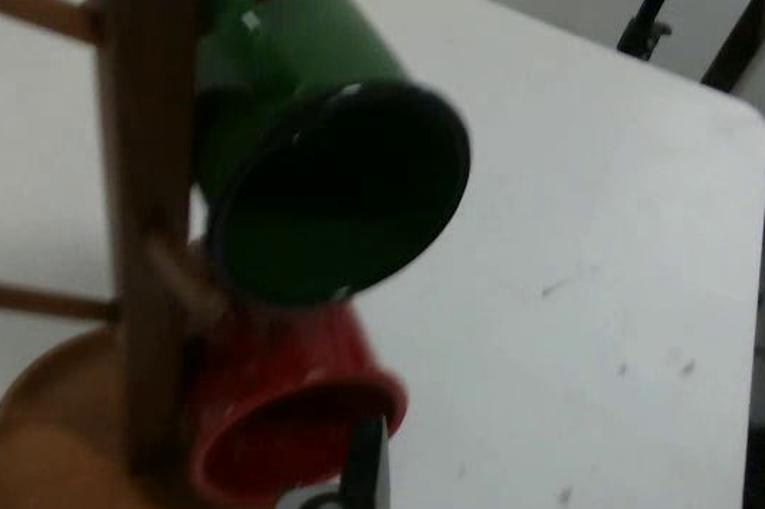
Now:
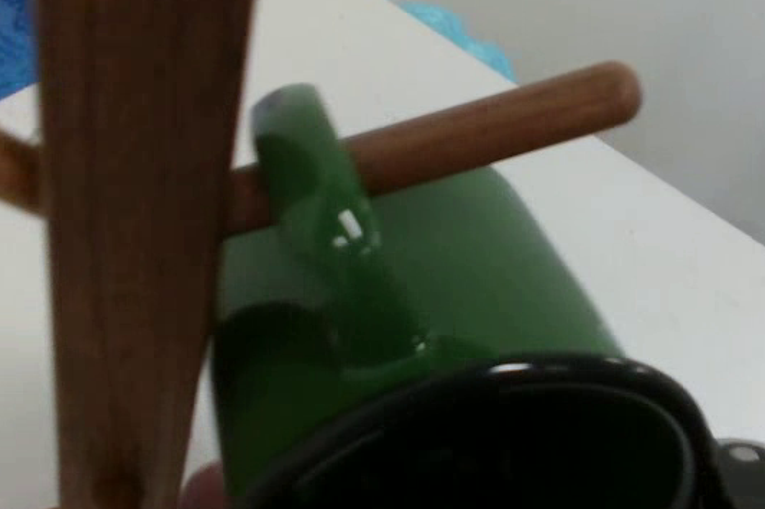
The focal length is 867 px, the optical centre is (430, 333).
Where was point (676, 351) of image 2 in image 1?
[506, 131]
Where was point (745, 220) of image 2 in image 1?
[555, 22]
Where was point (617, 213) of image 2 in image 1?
[435, 31]
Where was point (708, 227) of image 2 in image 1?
[511, 27]
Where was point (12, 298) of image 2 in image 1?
out of view
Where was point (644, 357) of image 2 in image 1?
[482, 141]
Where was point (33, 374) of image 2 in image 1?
[12, 256]
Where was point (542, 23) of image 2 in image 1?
out of view
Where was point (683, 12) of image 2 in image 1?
out of view
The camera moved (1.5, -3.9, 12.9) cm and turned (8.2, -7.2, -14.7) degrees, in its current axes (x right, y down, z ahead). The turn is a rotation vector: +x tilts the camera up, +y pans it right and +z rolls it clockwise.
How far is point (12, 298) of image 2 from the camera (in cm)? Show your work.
In image 1: out of view, so can't triangulate
Depth by eye ≈ 40.6 cm
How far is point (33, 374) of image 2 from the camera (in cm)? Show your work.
In image 1: (12, 256)
Lens distortion: small
Without the rotation = (12, 256) rotated by (-8.2, 7.2, 14.7) degrees = (157, 296)
Shift in x = 157 - 33 = 124 px
Pixels from centre = 157 - 430 = -273 px
Depth = (focal length * move right - pixels from centre * move ahead) / shift = (867 * 1.5 - (-273) * 12.9) / 124 = (1300.5 - (-3521.7)) / 124 = 4822.2 / 124 = 38.9 cm
